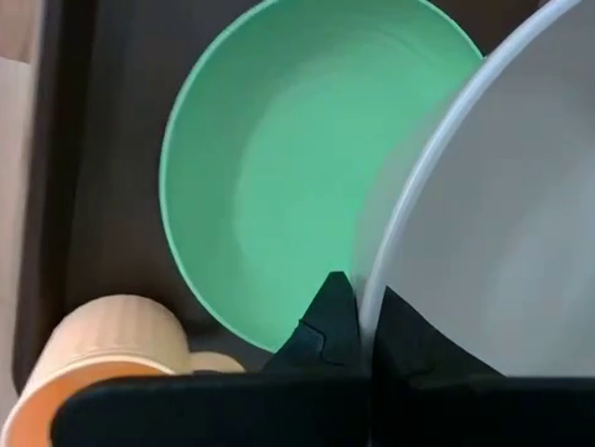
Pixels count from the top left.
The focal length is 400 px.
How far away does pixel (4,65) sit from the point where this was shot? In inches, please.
9.0 inches
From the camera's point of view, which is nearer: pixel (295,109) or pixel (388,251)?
pixel (388,251)
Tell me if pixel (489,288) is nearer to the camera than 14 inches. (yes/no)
yes
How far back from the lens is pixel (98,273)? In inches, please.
10.5 inches
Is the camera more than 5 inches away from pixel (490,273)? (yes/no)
yes
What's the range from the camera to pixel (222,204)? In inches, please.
10.5 inches
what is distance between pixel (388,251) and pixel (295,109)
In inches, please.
8.4 inches
